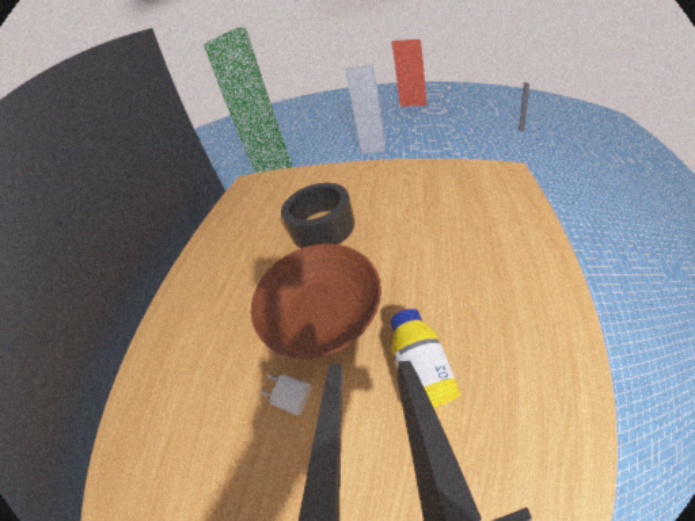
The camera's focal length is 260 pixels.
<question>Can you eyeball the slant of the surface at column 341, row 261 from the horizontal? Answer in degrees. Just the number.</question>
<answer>48</answer>
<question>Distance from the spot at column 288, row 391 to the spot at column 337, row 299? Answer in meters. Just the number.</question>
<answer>0.119</answer>
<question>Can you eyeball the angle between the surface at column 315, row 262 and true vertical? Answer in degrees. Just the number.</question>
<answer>44</answer>
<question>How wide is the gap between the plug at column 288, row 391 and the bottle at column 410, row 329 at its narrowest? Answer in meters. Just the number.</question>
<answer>0.085</answer>
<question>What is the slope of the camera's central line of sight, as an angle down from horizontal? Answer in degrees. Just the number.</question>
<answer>48</answer>
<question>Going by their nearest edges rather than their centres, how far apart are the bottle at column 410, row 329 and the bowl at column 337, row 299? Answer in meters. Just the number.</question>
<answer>0.015</answer>
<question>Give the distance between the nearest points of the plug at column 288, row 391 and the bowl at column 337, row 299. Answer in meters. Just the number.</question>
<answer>0.024</answer>
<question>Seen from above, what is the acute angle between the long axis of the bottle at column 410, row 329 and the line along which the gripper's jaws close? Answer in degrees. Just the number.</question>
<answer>79</answer>
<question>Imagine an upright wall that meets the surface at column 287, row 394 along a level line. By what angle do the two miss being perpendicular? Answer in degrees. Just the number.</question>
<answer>0</answer>
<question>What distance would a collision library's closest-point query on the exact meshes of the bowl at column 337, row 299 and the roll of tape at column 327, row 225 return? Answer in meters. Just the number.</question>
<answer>0.022</answer>
